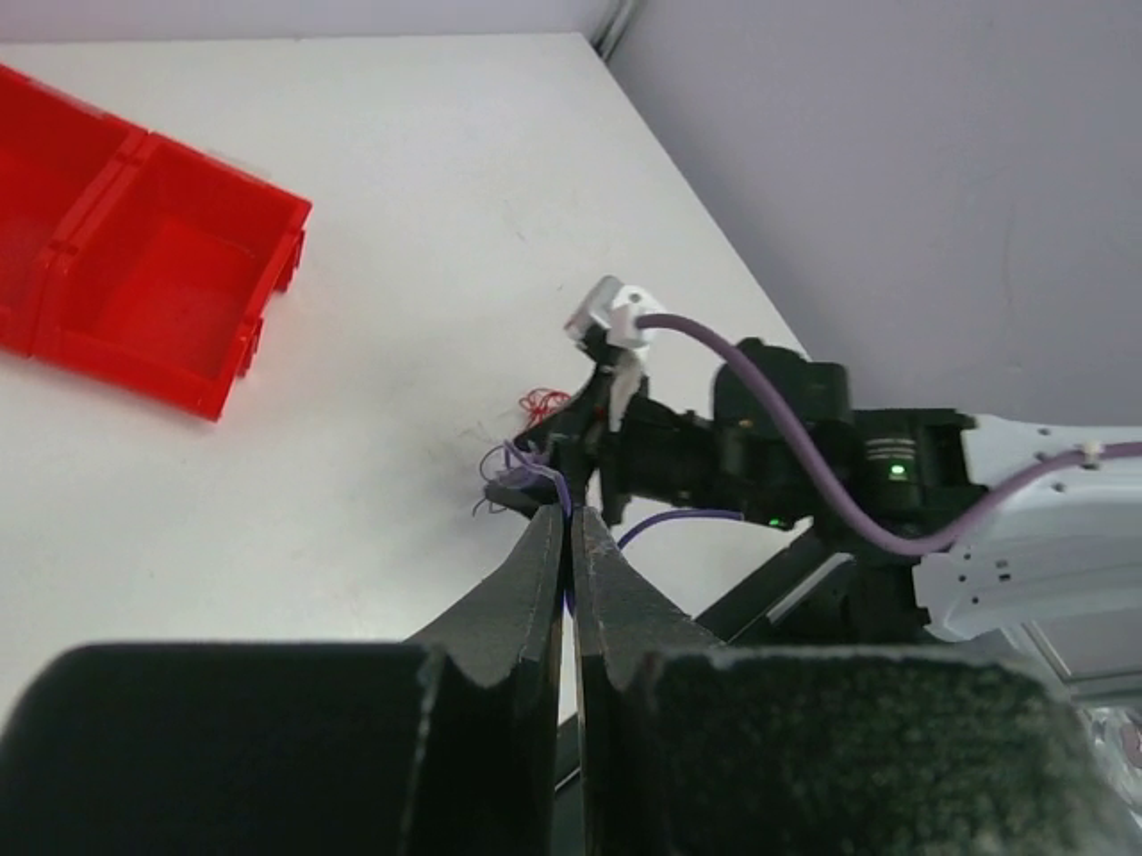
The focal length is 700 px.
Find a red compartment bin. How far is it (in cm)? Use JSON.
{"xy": [165, 280], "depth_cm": 53.8}
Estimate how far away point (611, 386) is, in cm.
39.9
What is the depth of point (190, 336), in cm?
52.9
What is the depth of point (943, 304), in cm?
77.7
